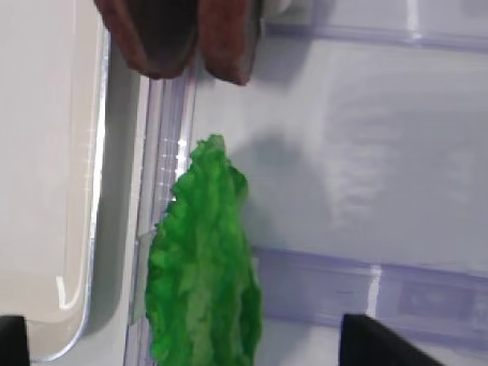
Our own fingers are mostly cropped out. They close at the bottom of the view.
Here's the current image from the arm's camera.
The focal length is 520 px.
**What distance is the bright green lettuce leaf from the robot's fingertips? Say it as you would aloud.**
three centimetres

